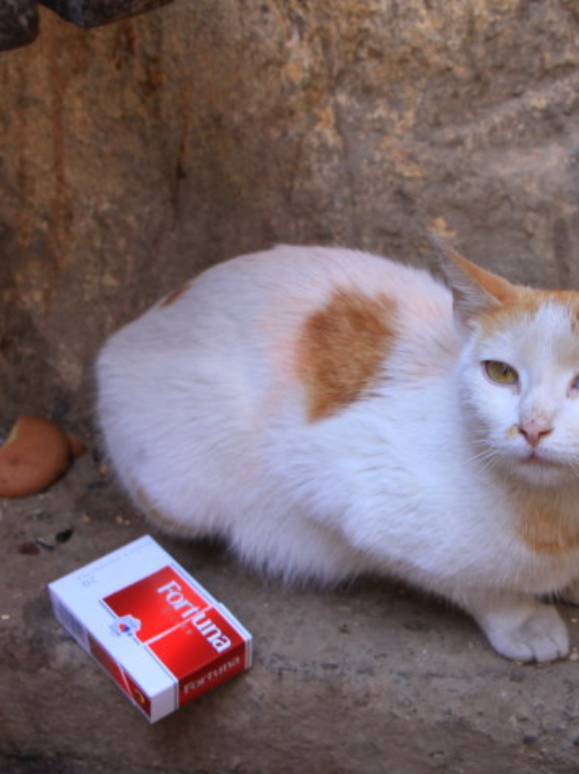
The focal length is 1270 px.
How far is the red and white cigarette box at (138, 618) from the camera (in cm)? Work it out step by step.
Endpoints: (93, 560), (210, 689)
True size: about 7.9 cm
Size in pixels = sqrt((210 - 93)^2 + (689 - 560)^2) = 174 px
Depth = focal length * true size / size in pixels = 1270 * 7.9 / 174 = 57.7 cm
